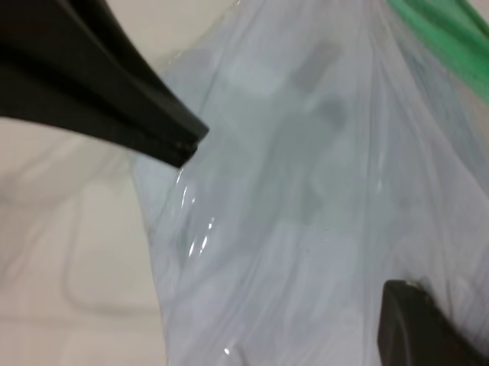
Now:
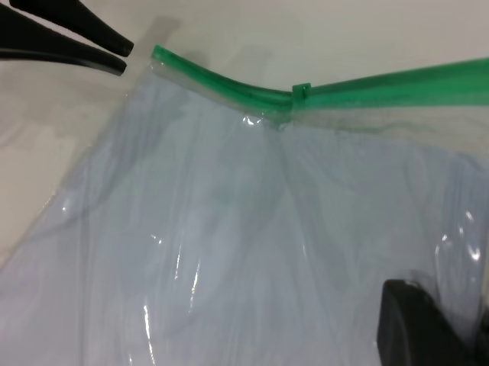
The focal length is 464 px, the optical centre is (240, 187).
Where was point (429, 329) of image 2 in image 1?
on the gripper
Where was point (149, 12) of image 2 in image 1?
out of view
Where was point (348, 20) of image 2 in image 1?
out of view
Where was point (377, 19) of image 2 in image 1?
out of view
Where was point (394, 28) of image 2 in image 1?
out of view
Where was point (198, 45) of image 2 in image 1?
out of view
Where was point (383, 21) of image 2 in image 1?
out of view
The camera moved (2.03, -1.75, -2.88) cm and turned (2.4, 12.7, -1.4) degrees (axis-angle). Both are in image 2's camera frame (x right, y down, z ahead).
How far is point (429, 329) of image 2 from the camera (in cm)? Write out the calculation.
In image 1: it moves with the camera, so can't triangulate
Estimated depth: about 9.9 cm
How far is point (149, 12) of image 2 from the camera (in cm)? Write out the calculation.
In image 1: out of view, so can't triangulate
Estimated depth: about 36.5 cm
